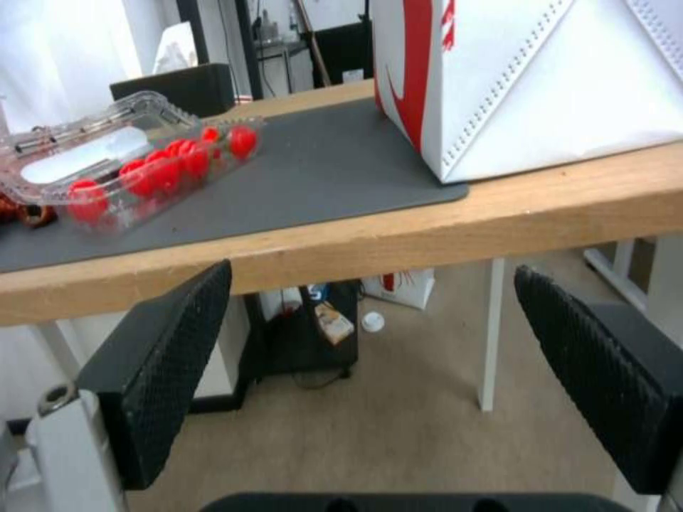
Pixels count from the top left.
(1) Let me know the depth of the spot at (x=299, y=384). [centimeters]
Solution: 122.4 centimeters or so.
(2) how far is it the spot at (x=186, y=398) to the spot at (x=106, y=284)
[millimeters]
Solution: Looks like 194 millimeters.
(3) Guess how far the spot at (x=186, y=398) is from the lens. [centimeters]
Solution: It's about 8.8 centimeters away.
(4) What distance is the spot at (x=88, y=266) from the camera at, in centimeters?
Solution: Approximately 25.2 centimeters.
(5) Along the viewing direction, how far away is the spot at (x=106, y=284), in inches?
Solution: 9.3 inches, roughly.
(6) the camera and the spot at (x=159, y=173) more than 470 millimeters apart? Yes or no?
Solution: no
